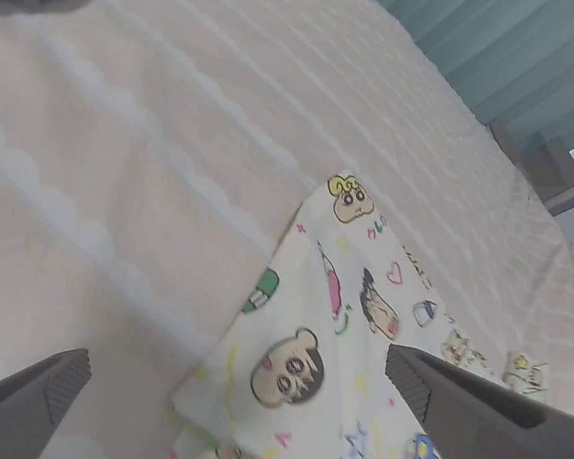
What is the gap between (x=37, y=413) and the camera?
0.062 metres

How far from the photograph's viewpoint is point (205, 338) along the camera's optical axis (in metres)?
0.161

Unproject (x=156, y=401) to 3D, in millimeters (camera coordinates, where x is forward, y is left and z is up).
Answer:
(134, 59, -83)

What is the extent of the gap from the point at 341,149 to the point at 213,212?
17.5 centimetres

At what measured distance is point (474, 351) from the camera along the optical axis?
339 mm

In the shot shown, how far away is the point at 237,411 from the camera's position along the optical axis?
0.495ft

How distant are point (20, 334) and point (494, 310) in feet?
1.769

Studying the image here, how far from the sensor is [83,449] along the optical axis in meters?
0.104

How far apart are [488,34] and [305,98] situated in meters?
1.317

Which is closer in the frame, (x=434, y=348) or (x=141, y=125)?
(x=141, y=125)

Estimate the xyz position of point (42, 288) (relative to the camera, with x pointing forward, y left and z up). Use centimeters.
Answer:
(11.6, 10.7, -2.9)

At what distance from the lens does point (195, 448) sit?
13.2 cm

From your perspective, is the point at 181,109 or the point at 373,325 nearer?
the point at 181,109

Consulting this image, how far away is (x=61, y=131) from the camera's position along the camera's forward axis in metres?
0.143

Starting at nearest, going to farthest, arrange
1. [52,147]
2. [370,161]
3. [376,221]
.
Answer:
[52,147]
[376,221]
[370,161]

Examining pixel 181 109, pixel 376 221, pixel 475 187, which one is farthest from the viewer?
pixel 475 187

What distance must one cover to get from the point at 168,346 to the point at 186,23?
10.57 inches

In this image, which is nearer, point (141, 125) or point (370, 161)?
point (141, 125)

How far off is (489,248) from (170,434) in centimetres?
57.1

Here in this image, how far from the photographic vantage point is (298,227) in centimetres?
21.9

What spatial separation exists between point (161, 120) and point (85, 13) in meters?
0.114

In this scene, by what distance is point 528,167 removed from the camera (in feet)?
4.495

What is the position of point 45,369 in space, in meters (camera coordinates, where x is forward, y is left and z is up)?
(0.069, 0.064, -0.041)
